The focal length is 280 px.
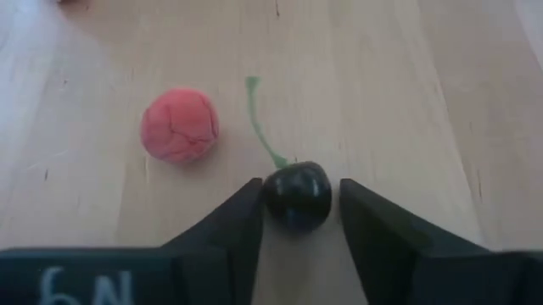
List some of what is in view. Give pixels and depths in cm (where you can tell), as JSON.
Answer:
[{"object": "red berry", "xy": [180, 125]}, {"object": "dark cherry-like fruit", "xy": [297, 195], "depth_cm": 8.4}]

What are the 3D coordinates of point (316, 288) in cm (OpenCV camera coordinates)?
(1.4, 4.3, 8.6)

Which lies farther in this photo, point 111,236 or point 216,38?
point 216,38

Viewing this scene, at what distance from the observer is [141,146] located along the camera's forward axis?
11.1 cm

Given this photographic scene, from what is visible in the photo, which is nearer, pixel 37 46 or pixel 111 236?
pixel 111 236

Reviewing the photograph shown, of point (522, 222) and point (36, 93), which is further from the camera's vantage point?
point (36, 93)

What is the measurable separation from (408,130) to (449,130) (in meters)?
0.016

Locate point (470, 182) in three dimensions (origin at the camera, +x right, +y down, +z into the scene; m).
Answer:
(0.071, 0.011, 0.097)

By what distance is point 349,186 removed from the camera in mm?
99

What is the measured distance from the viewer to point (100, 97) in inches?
4.67

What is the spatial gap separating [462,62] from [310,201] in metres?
0.092

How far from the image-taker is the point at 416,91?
0.361 ft

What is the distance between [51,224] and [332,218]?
102mm

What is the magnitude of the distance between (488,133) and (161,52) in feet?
0.459

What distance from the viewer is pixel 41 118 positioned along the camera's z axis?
11.6 cm

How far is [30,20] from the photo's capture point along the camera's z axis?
133 millimetres

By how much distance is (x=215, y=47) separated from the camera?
0.125 metres

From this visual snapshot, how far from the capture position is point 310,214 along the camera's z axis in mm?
85
